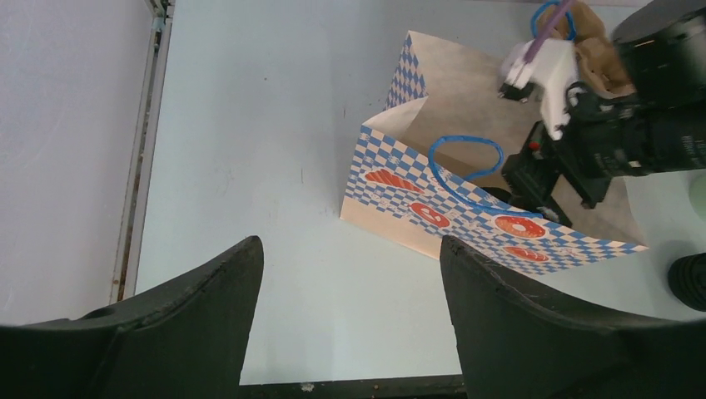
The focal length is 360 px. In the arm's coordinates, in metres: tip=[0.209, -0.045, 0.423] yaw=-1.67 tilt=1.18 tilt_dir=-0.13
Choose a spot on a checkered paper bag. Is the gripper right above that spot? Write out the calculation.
Checkered paper bag: pixel (444, 103)
Spot straight below the gripper: (333, 293)
Offset right in the picture ≈ 0.133 m
Offset up in the picture ≈ 0.221 m
Picture right, in the arm's axes = (cos(yaw), sin(yaw)) = (cos(-1.67), sin(-1.67)) = (-0.099, -0.995)
Picture up, in the arm's axes = (-sin(yaw), cos(yaw)) = (0.995, -0.099)
Move = offset right × picture right + offset up × picture up = 0.133 × (-0.099, -0.995) + 0.221 × (0.995, -0.099) = (0.207, -0.154) m
Target = tip + move = (0.209, -0.045) + (0.207, -0.154) = (0.416, -0.199) m
Length of the move = √(0.207² + (-0.154)²) = 0.258 m
Lined up (within 0.02 m)? 0.258 ≥ 0.02, so no
